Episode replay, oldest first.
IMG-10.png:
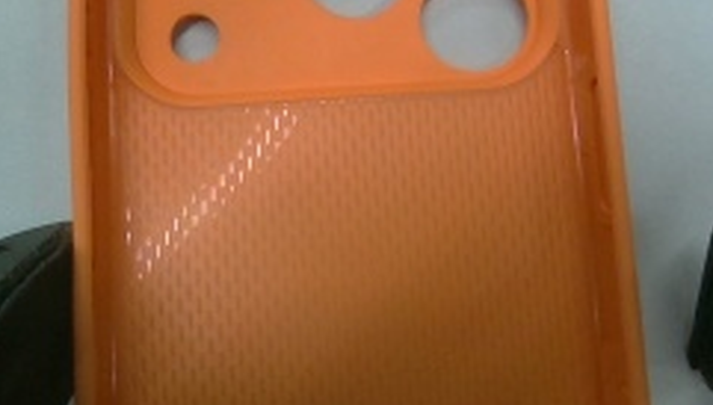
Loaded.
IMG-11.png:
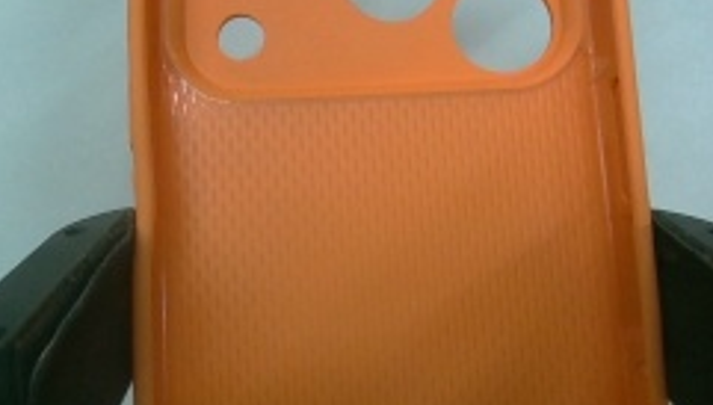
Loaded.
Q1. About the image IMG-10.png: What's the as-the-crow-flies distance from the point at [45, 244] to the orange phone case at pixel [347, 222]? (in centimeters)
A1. 3.9

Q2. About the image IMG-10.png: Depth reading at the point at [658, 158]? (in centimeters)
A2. 10.4

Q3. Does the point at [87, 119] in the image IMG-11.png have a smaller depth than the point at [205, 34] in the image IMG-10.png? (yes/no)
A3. no

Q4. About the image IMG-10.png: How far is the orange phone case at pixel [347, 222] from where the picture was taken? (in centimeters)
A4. 8.7

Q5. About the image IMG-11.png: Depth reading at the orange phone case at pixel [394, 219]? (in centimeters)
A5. 9.1

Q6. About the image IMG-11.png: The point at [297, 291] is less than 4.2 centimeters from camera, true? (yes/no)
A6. no

